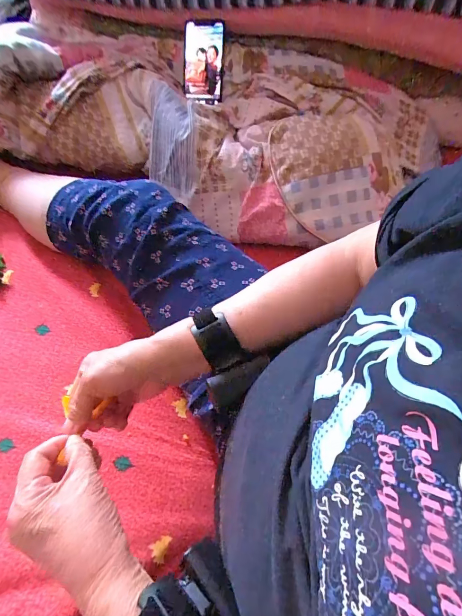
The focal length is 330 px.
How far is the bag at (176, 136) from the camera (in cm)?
55.8
